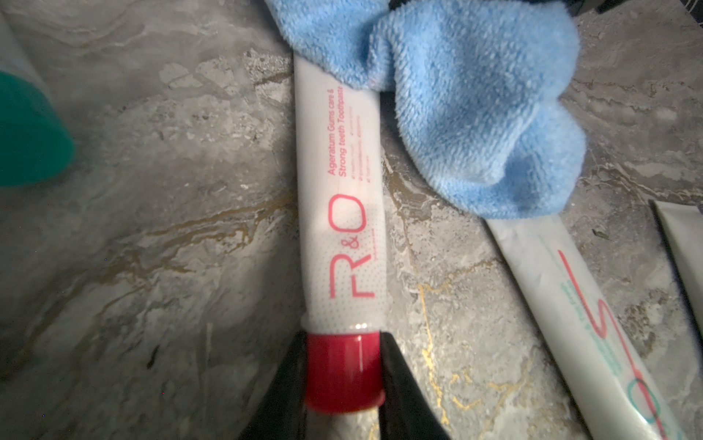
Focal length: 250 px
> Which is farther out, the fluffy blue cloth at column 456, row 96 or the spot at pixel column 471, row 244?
the spot at pixel column 471, row 244
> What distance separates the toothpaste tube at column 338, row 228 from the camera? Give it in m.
0.091 meters
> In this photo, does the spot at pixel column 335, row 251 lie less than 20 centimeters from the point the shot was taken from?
yes
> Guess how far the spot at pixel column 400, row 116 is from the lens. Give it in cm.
11.4 centimeters
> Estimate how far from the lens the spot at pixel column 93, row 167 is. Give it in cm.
9.3 centimeters
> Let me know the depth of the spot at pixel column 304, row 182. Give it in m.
0.098 meters
